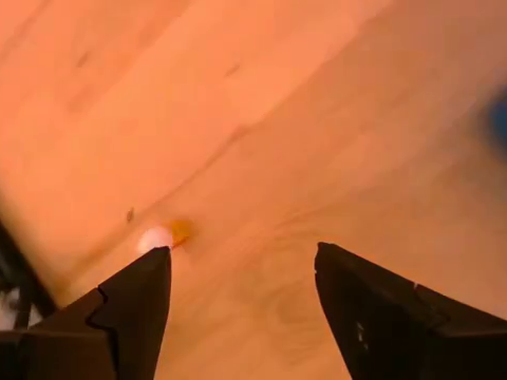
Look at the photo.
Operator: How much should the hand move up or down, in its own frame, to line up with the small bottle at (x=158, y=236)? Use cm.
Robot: 6 down
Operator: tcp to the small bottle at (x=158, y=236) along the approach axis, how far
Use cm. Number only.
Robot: 12
